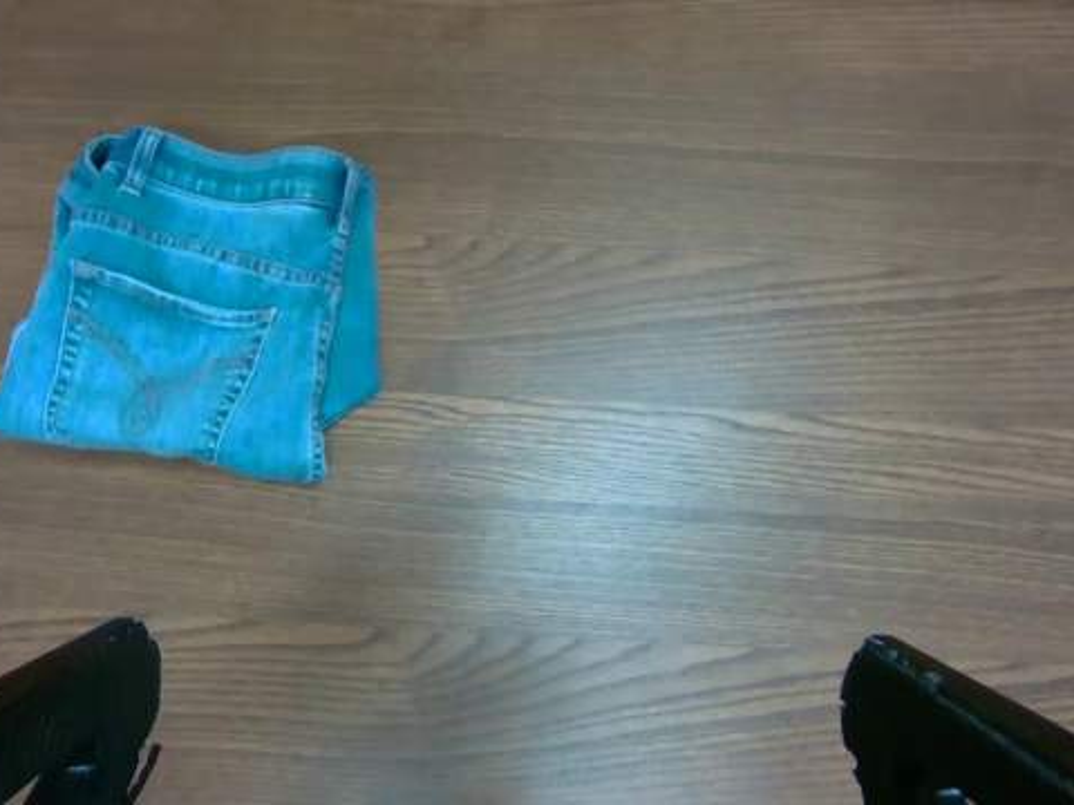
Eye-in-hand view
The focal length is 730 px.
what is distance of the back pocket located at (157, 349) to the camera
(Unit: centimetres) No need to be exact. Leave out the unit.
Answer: 48
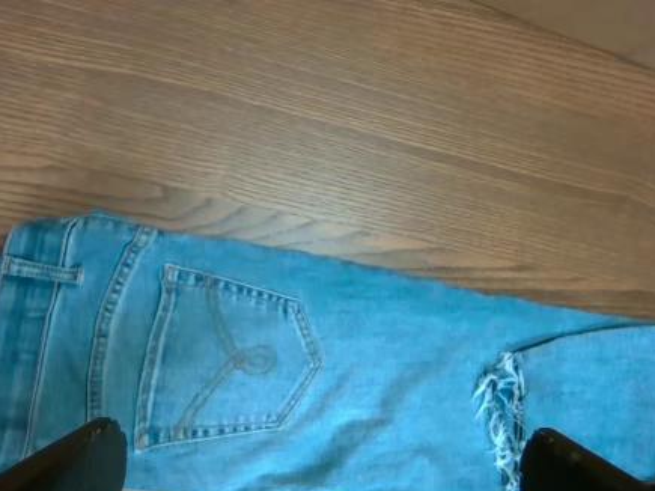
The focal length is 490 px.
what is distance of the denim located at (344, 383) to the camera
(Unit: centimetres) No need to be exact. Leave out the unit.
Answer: 45
